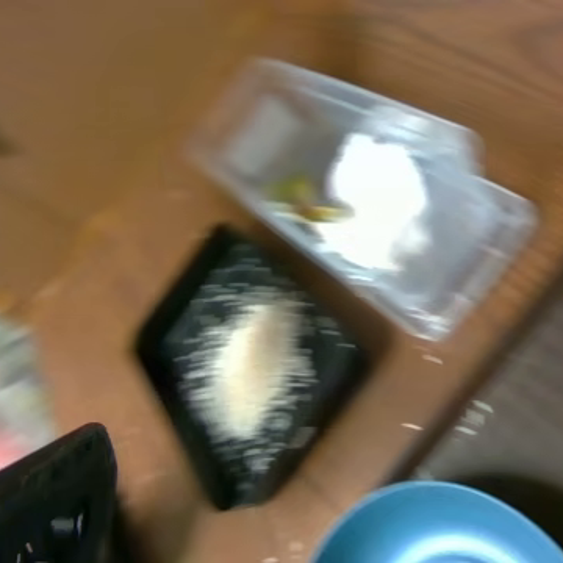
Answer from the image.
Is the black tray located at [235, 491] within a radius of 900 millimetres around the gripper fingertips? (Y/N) Y.
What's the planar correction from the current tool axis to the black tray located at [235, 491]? Left: 105 millimetres and down: 292 millimetres.
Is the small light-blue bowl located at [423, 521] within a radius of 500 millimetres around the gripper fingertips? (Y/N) Y.
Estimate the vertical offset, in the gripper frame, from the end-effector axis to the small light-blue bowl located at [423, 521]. Down: 210 millimetres.
